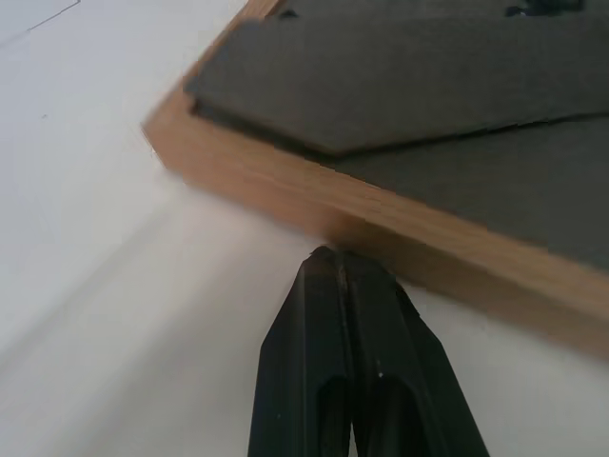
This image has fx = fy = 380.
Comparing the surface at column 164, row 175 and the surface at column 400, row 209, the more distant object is the surface at column 164, row 175.
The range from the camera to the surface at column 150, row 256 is 10.1 centimetres.
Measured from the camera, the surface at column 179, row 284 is 9.7 centimetres away.
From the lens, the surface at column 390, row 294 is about 6.8 centimetres away.
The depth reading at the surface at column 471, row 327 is 8.5 centimetres.
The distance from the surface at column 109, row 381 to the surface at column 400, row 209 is 7.7 centimetres.
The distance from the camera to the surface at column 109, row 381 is 8.7 centimetres.
